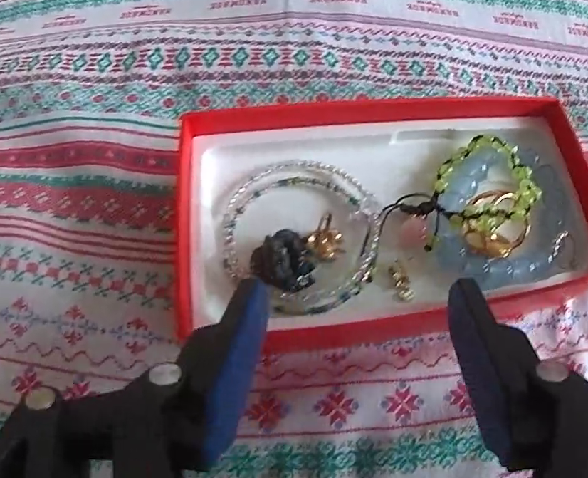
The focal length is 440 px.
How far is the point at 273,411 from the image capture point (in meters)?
0.178

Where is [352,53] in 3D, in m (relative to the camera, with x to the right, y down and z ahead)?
(0.035, -0.115, 0.254)

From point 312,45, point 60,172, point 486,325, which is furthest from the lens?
point 312,45

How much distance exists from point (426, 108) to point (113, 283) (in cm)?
16.8

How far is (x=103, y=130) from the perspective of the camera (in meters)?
0.222

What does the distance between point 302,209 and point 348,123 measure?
0.044 meters

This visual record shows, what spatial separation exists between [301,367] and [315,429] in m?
0.030

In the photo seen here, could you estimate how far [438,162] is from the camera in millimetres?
189

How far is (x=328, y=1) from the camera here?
273 millimetres

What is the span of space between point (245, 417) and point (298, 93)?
0.169 m

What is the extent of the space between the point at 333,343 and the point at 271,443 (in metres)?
0.052

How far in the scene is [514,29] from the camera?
28.0cm

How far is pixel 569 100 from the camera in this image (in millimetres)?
253

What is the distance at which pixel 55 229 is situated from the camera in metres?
0.206

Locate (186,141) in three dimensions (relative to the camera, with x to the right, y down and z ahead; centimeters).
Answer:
(-4.5, -3.9, 17.4)

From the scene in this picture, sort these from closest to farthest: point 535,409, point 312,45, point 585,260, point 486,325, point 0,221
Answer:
1. point 535,409
2. point 486,325
3. point 585,260
4. point 0,221
5. point 312,45

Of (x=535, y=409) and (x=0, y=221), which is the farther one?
(x=0, y=221)

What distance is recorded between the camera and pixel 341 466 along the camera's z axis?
0.553 feet

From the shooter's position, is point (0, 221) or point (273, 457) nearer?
point (273, 457)

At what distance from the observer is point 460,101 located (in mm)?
179

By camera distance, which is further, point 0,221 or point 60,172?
point 60,172

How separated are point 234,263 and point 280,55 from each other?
0.137m

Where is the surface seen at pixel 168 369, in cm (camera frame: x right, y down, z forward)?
(-2.6, 2.7, 8.5)
